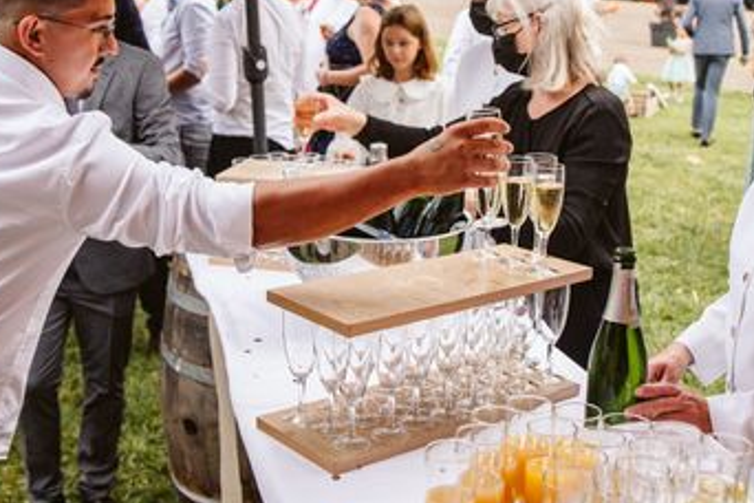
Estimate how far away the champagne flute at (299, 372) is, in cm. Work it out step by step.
Endpoints: (294, 314), (301, 423)
True span ≈ 23.9 cm
Span in pixels = √((301 − 294)² + (423 − 314)²) = 109 px
Focal length ≈ 990 px
Depth = focal length × true span ÷ span in pixels = 990 × 23.9 ÷ 109 = 217.1 cm
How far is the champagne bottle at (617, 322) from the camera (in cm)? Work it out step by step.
Endpoints: (627, 246), (612, 418)
True span ≈ 37.5 cm
Span in pixels = √((627 − 612)² + (418 − 246)²) = 173 px
Depth = focal length × true span ÷ span in pixels = 990 × 37.5 ÷ 173 = 214.6 cm
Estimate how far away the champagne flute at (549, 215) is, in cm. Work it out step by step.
Endpoints: (550, 158), (541, 260)
True span ≈ 24.7 cm
Span in pixels = √((550 − 541)² + (260 − 158)²) = 102 px
Depth = focal length × true span ÷ span in pixels = 990 × 24.7 ÷ 102 = 239.7 cm
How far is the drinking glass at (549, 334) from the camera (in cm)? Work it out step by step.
Endpoints: (552, 289), (543, 372)
True span ≈ 20.2 cm
Span in pixels = √((552 − 543)² + (372 − 289)²) = 83 px
Depth = focal length × true span ÷ span in pixels = 990 × 20.2 ÷ 83 = 240.9 cm
